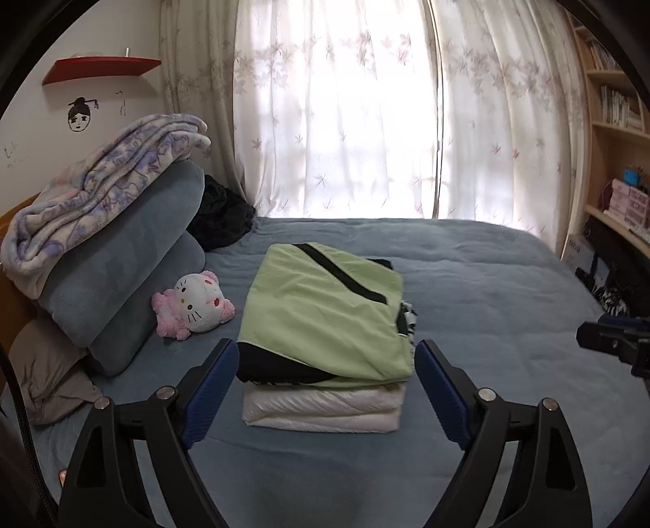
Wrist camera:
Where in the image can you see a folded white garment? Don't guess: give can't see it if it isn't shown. (x=321, y=410)
